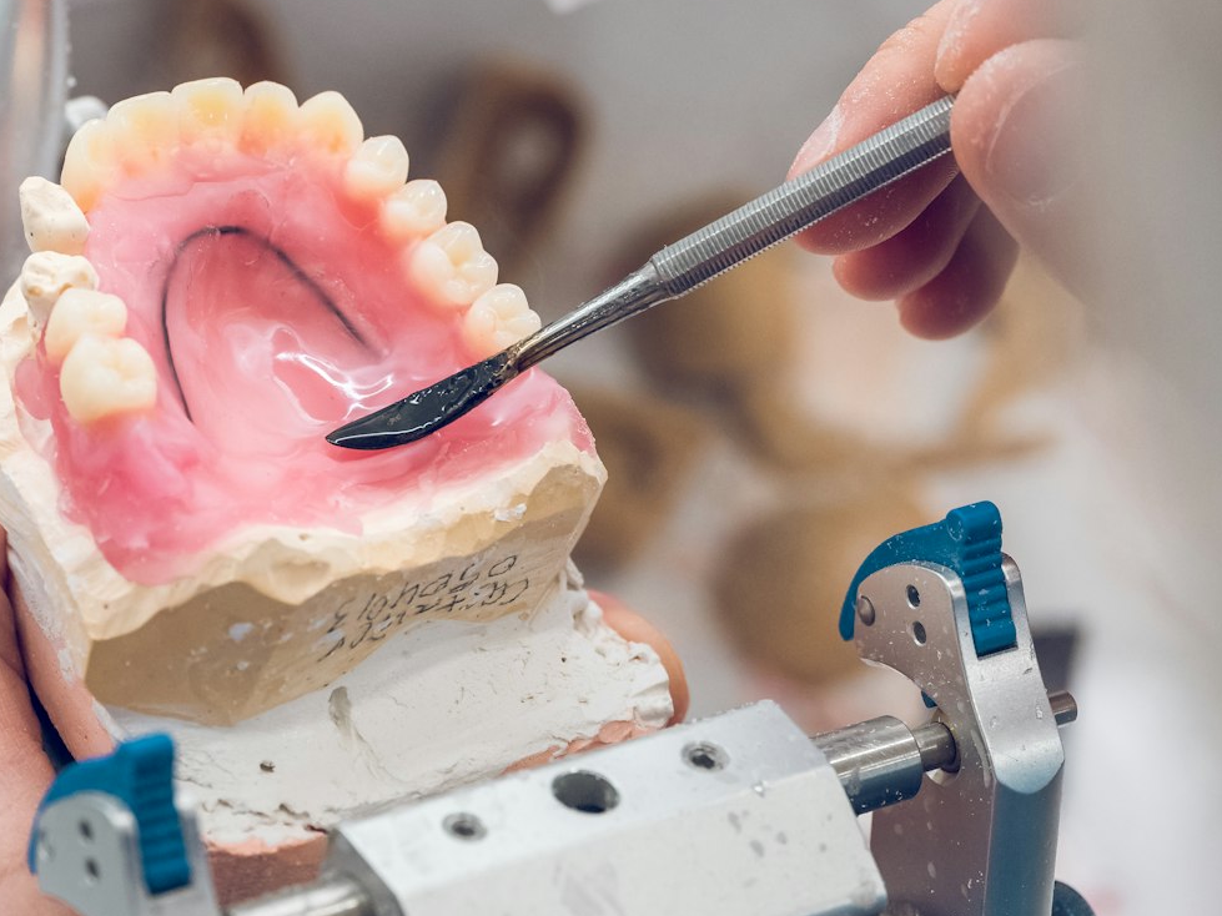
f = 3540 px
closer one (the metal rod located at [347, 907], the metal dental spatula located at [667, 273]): The metal rod.
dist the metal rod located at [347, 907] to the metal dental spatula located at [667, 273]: 11.5 centimeters.
